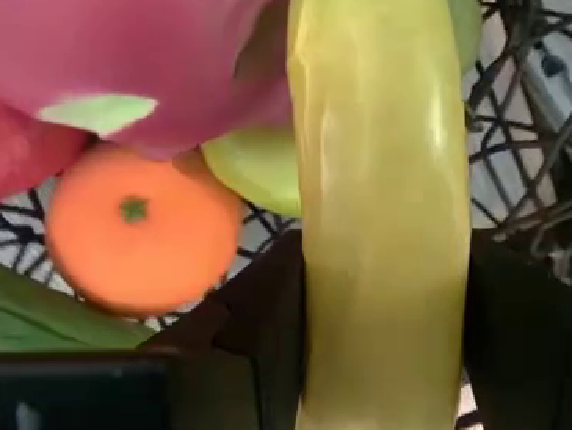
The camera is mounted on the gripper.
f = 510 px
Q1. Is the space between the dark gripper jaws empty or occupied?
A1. The space between the jaws is occupied by a long yellow object.

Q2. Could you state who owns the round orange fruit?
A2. The photo does not show who owns the round orange fruit, so I cannot tell.

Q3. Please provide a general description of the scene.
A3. A yellow banana-shaped object lies between the dark jaws of a gripper in the foreground. Behind it are a round orange fruit, a large pink object with a pale green patch, and other red, yellow and green items. They appear to rest in or over a dark, open-mesh basket.

Q4. How far apart sideways are the gripper tips and the small round orange toy fruit at column 140, row 228, and in what direction in mm? Answer in JSON. Count left as positive.
A4. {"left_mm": 79}

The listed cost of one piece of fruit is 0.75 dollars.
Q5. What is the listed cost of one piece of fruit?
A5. The listed cost of one piece of fruit is 0.75 dollars.

